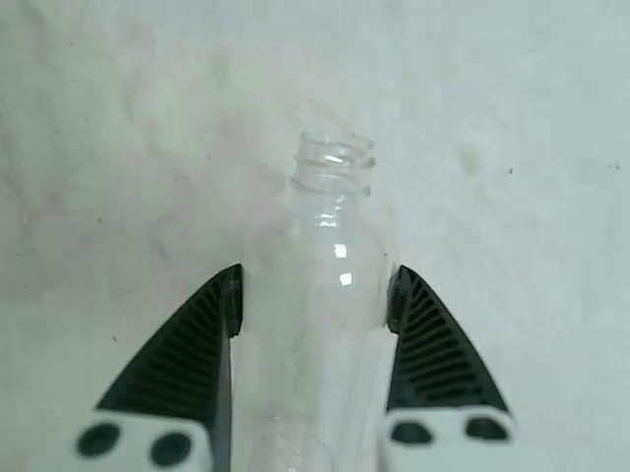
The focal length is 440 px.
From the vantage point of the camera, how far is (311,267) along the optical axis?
6.19 inches

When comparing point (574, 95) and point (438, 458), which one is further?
point (574, 95)

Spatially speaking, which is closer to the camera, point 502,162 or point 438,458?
point 438,458

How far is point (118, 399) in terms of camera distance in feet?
0.27

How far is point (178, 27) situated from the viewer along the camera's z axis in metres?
0.16

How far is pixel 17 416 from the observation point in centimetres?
15.5

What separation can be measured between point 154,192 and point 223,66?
5.1cm

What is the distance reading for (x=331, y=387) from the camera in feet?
0.53

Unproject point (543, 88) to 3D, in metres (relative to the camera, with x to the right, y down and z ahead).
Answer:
(0.084, -0.056, 0.170)

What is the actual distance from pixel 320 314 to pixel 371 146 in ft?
0.21

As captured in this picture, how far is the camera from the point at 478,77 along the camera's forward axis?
0.17 m

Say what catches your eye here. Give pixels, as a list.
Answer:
- clear bottle [329,227]

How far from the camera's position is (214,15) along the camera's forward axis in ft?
0.52

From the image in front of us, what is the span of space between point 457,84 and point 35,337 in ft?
0.58

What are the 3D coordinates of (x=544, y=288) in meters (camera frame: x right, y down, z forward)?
(0.086, 0.020, 0.172)

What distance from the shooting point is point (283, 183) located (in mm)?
161

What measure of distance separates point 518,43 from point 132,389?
17.2cm
